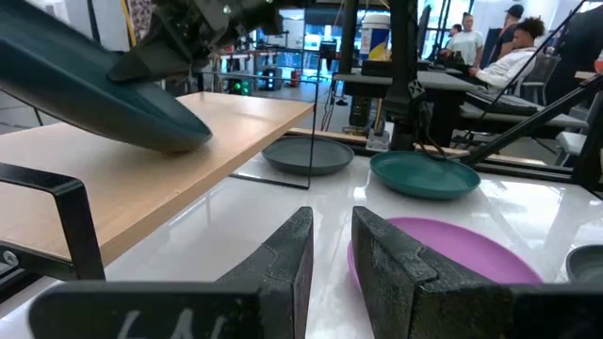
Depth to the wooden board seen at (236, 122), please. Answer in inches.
Looks like 13.7 in.
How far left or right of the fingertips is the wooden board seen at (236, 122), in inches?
Around 3.5 in to the left.
